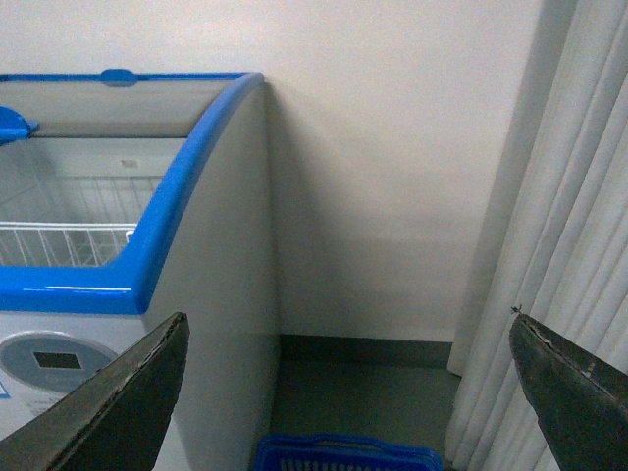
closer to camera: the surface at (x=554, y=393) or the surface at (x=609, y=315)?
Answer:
The surface at (x=554, y=393) is closer.
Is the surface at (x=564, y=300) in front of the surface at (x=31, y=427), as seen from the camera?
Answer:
no
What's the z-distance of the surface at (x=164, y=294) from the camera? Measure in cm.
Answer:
Somewhere near 33.0 centimetres.
